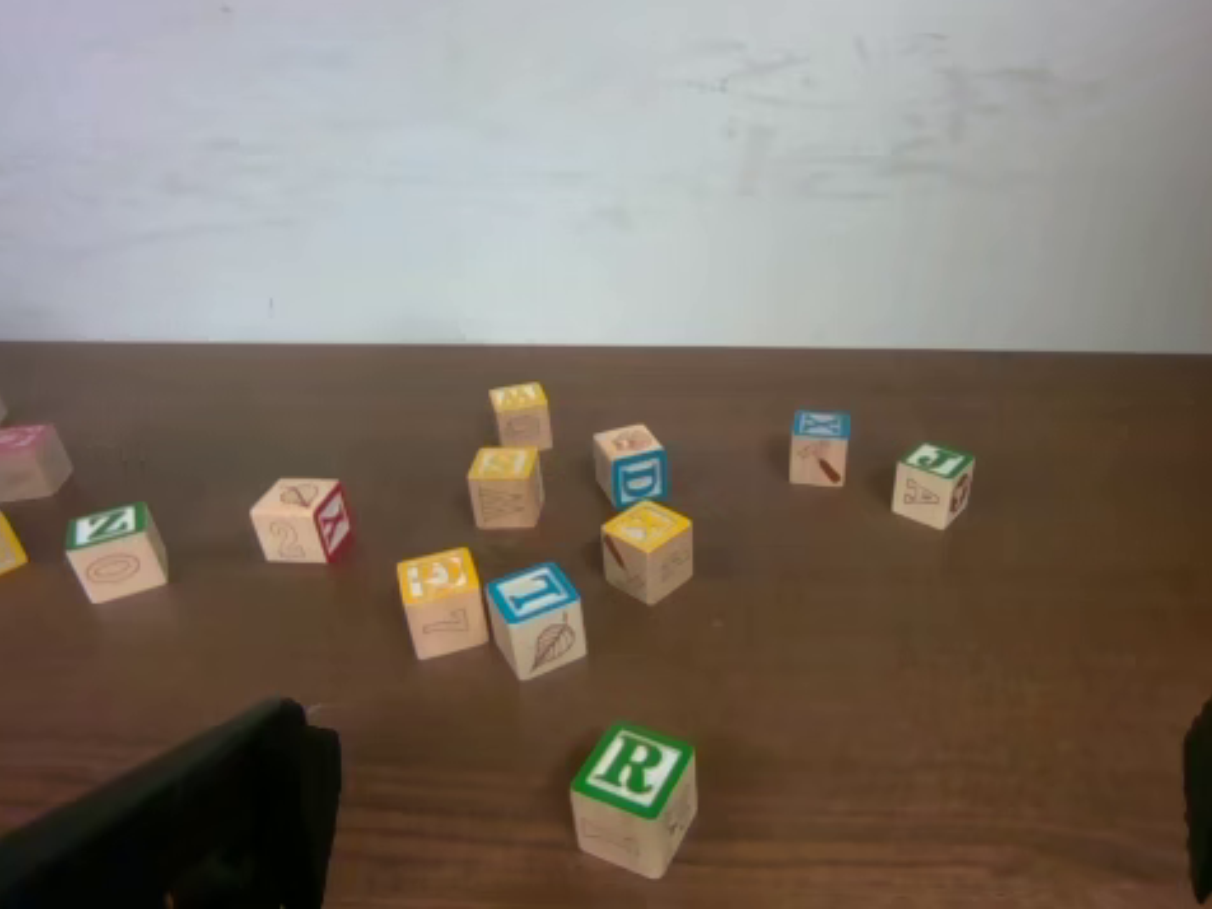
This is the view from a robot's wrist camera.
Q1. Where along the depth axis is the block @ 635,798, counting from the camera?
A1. ~25 cm.

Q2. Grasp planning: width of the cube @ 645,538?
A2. ~4 cm.

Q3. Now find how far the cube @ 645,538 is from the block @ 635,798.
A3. ~13 cm.

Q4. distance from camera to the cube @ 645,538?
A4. ~36 cm.

